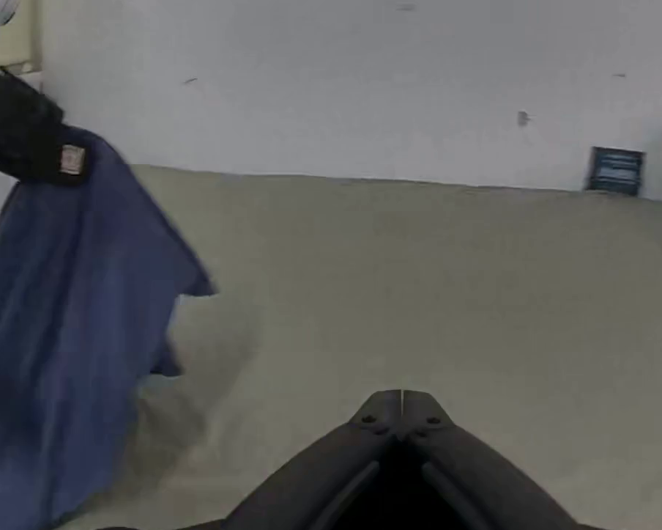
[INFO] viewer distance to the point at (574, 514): 27.6cm
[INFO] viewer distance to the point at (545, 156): 101.6cm
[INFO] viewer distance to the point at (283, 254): 72.7cm
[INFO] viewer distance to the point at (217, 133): 116.7cm
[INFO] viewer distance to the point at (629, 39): 80.3cm
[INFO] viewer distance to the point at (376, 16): 93.2cm
